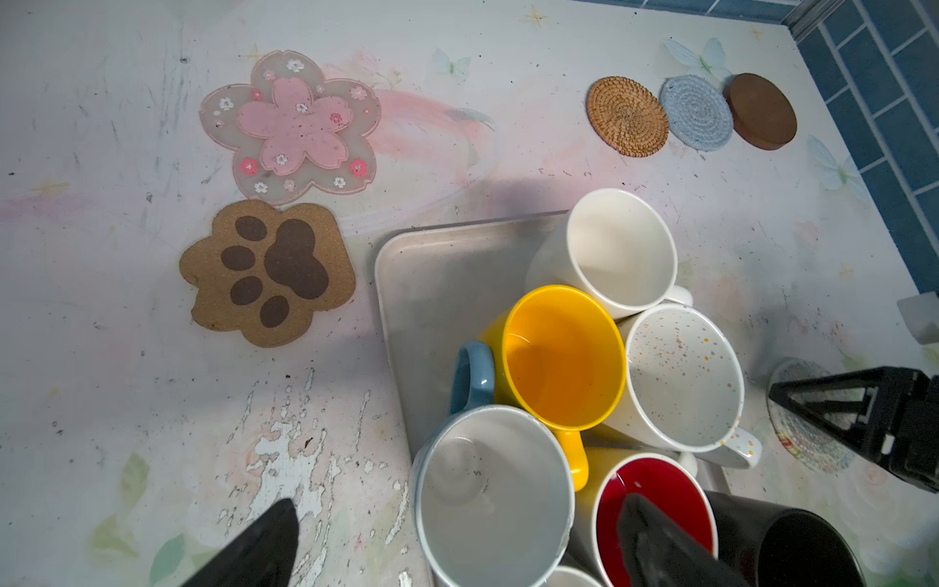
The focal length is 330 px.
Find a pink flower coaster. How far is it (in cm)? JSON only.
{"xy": [295, 123], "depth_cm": 30.2}
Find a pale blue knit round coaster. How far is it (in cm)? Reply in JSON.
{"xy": [696, 106], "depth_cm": 43.2}
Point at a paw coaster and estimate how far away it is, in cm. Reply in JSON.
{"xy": [269, 272], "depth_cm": 26.6}
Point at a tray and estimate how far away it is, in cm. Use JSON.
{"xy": [448, 272], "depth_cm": 29.9}
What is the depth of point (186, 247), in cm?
25.8
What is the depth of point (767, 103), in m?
0.462
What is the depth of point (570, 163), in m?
0.367
